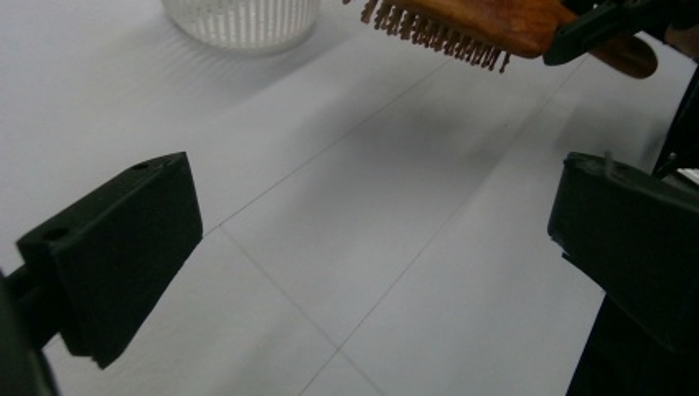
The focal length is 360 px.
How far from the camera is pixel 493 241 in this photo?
0.782ft

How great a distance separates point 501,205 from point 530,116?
0.113 meters

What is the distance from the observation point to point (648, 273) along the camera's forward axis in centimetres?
6.5

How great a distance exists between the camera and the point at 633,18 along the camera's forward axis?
202 mm

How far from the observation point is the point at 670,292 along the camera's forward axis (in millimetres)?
61

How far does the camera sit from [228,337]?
0.172 m

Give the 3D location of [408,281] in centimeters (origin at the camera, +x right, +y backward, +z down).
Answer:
(3.4, -20.9, 4.8)

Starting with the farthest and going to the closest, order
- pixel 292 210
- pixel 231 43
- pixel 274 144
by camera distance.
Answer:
pixel 231 43
pixel 274 144
pixel 292 210

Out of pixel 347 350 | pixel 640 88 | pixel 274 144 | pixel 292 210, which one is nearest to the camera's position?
pixel 347 350

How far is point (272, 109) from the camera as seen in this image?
0.827ft

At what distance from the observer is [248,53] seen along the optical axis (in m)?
0.274

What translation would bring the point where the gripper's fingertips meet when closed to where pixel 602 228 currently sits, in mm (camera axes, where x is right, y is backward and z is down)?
(47, 35, 11)

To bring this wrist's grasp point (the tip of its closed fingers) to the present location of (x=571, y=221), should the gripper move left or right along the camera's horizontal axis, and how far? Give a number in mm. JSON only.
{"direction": "right", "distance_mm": 46}

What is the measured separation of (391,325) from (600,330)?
138 millimetres

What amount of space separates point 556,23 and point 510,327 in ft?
0.586

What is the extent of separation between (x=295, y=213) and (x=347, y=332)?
74 millimetres

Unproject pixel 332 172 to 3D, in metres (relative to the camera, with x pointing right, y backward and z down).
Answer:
(-0.012, -0.237, -0.017)

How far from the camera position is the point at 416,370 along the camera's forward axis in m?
0.184

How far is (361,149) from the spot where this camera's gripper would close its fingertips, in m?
0.148

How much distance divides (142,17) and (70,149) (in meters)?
0.128

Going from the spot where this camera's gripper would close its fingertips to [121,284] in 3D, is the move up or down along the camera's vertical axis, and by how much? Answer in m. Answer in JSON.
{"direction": "down", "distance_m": 0.020}

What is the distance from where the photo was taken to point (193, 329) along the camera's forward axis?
0.558 ft

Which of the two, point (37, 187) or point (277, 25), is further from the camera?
point (277, 25)

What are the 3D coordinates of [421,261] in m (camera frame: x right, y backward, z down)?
(0.043, -0.218, 0.038)

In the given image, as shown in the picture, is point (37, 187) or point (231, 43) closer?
point (37, 187)

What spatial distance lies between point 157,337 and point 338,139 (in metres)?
0.160

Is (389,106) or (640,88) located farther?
(640,88)
